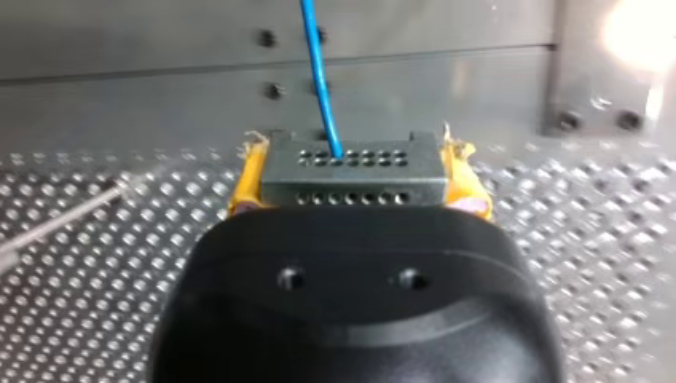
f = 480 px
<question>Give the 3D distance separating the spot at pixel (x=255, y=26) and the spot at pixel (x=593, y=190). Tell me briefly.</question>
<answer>Around 222mm.</answer>
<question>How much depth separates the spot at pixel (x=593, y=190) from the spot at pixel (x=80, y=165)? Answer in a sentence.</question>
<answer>The spot at pixel (x=80, y=165) sits 68mm further back.</answer>
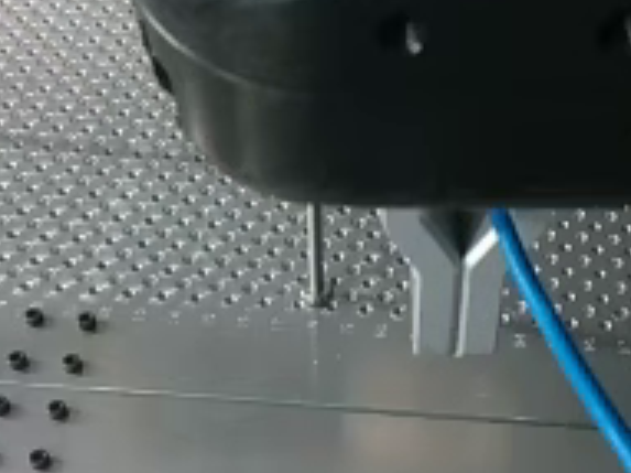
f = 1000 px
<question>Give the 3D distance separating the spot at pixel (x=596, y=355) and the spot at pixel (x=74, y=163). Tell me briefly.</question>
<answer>Around 357mm.</answer>
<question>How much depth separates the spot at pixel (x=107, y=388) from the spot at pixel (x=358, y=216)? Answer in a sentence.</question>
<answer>The spot at pixel (x=358, y=216) sits 89mm further back.</answer>
